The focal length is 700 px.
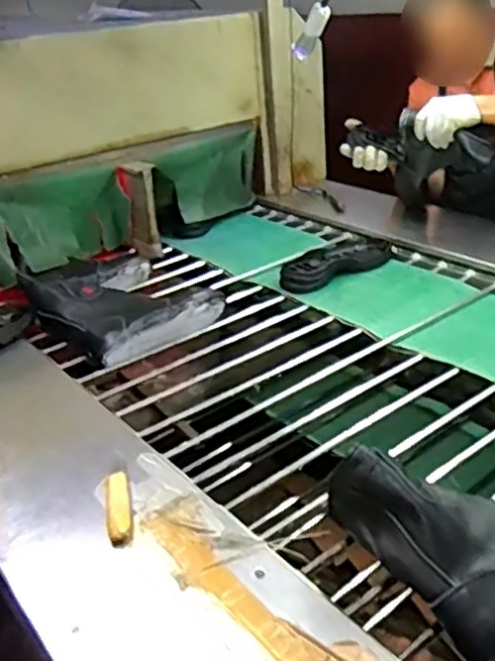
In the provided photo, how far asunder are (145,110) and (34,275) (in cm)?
53.0

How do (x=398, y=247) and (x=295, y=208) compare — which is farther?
(x=295, y=208)

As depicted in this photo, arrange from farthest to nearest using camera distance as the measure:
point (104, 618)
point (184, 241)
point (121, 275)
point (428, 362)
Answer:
point (184, 241)
point (121, 275)
point (428, 362)
point (104, 618)

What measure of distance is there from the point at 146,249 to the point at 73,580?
95.9cm

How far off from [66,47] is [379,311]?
34.65 inches

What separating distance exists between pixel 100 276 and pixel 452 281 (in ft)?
2.38

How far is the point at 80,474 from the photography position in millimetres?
934

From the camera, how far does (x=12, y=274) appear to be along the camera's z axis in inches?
55.06

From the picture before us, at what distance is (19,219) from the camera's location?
4.684 ft

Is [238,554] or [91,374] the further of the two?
[91,374]

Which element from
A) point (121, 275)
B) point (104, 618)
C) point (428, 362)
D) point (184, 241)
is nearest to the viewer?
point (104, 618)

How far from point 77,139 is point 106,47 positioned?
0.727 ft

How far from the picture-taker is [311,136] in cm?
196.1

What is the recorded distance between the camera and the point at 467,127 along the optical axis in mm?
1526

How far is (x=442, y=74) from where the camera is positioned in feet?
5.68

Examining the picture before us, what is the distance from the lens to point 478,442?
38.43 inches

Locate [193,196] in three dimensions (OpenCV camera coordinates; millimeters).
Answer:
(-137, -340, 1741)

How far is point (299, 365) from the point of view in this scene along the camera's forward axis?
1226 millimetres

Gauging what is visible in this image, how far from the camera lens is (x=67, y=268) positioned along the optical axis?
1.48m

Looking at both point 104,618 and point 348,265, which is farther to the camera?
point 348,265

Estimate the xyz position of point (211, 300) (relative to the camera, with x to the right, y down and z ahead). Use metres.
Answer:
(-0.069, -0.058, 1.324)

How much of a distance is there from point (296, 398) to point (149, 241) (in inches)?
25.22

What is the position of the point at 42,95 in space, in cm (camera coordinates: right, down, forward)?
(-44.9, -51.2, 147.3)
